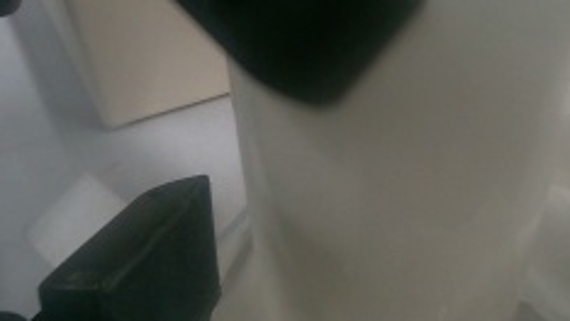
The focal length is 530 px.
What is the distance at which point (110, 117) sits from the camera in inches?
12.61

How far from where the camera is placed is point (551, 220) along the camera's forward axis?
7.41 inches

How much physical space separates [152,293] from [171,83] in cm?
25.6

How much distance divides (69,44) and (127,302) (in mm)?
295

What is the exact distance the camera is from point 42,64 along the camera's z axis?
0.369 m

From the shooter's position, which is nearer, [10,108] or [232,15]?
[232,15]

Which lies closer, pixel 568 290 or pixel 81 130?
pixel 568 290

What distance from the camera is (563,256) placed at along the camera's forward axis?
185mm

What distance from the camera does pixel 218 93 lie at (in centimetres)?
33.8

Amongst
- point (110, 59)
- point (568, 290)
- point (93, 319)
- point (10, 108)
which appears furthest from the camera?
point (10, 108)

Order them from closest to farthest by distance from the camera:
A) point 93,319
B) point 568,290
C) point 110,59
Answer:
point 93,319 → point 568,290 → point 110,59

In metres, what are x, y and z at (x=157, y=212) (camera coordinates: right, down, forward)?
(-0.019, 0.008, 0.085)

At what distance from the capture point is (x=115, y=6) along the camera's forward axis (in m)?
0.278

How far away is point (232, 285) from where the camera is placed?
0.192 metres

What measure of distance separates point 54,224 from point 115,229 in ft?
0.706

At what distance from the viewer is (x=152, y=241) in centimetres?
7.6

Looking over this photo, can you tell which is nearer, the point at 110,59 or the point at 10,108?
the point at 110,59

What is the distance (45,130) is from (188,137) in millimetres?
80

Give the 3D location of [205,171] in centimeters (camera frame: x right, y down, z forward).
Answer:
(-4.2, 0.6, 30.1)

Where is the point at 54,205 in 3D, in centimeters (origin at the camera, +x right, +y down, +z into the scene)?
(-11.3, 2.3, 28.5)

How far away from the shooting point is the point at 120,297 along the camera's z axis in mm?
68

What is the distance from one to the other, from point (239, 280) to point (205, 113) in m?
0.162
